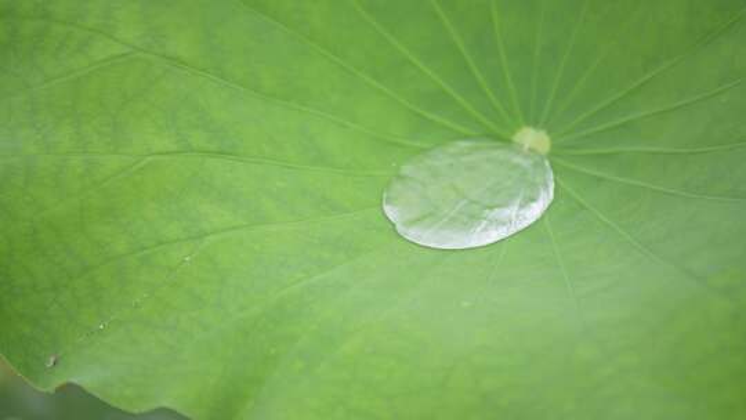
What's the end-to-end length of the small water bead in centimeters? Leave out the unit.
5.2
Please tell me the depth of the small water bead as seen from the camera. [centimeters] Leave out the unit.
40.2
